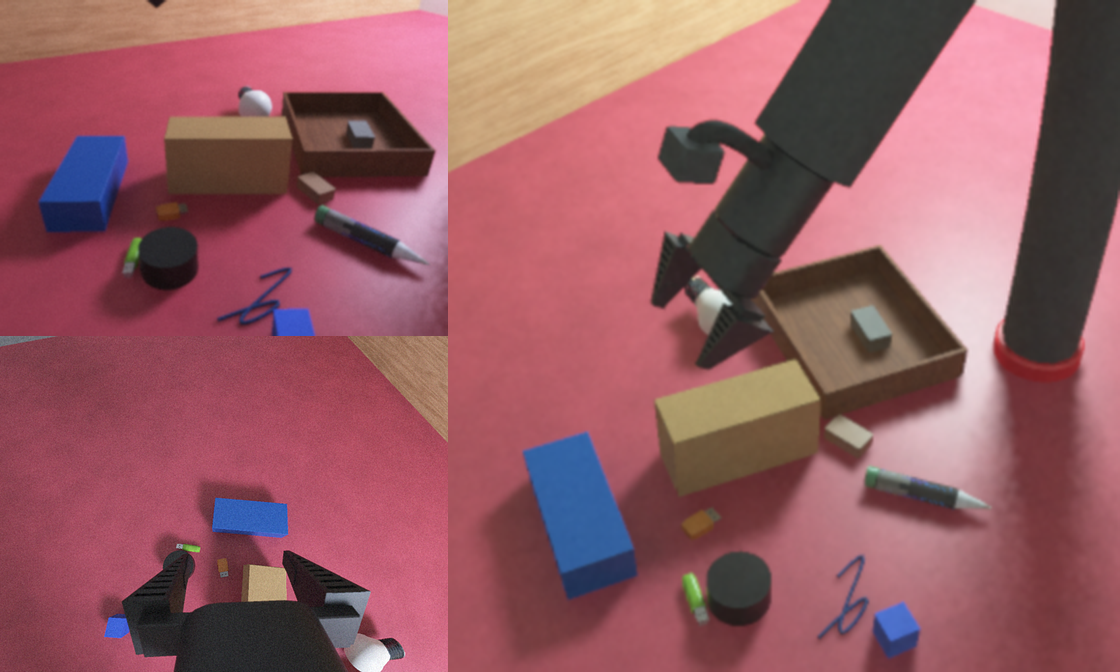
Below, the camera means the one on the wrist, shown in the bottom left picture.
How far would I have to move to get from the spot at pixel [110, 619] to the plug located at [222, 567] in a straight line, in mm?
about 192mm
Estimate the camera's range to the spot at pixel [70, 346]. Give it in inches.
about 21.0in
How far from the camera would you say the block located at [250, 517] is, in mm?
about 332mm
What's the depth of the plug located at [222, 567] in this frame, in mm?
about 328mm
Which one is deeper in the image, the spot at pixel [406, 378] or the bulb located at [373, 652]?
the spot at pixel [406, 378]
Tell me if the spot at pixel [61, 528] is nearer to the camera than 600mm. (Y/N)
Y
